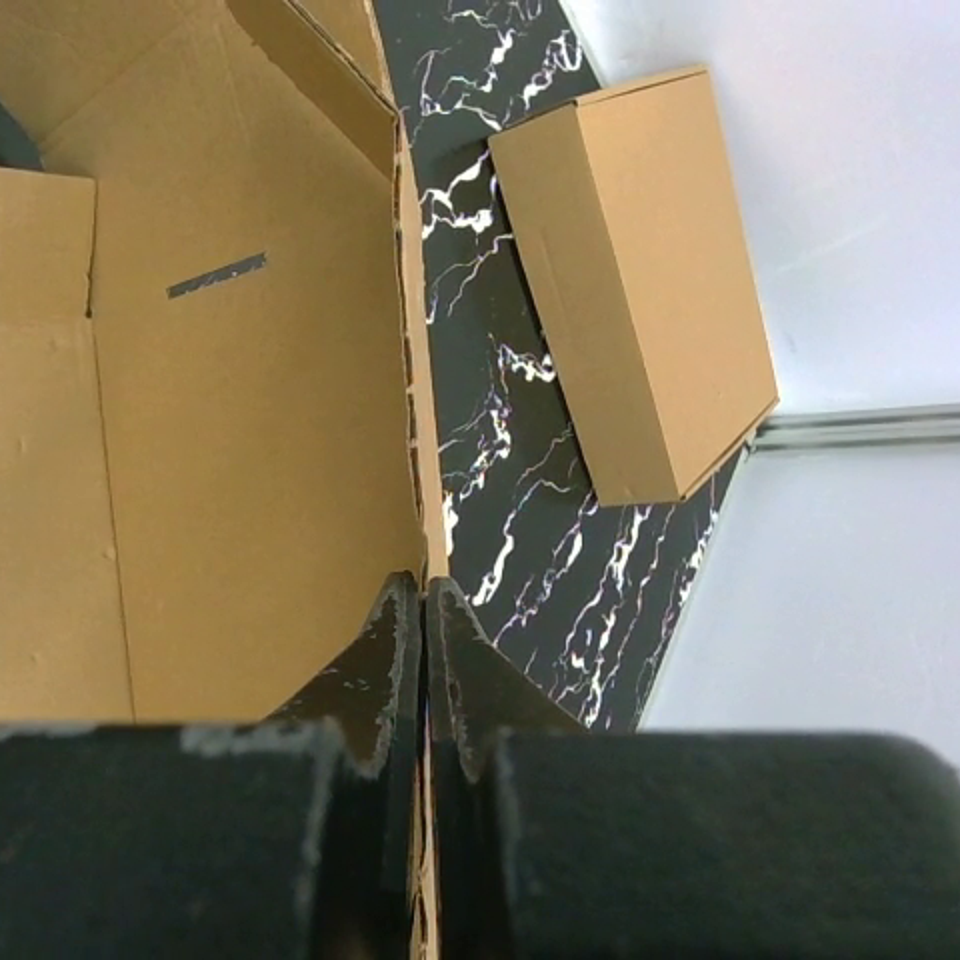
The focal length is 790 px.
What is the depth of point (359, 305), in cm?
20.6
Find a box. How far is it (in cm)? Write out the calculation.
Pixel: (615, 181)
Endpoints: (595, 94), (693, 489)
Size in the image = sqrt((693 - 595)^2 + (489 - 94)^2) = 407 px
Real size: about 25.7 cm
Distance = focal length * real size / size in the image = 790 * 25.7 / 407 = 49.9 cm
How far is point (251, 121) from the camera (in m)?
0.217
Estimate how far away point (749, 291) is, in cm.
59.4
